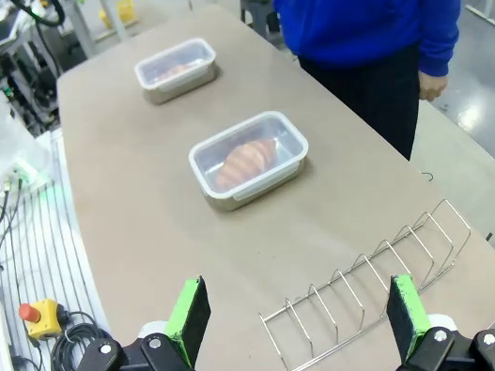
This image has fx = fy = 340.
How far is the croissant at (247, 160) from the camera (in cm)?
64.3
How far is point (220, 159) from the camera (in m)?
0.645
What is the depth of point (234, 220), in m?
0.568
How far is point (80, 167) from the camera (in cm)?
67.7
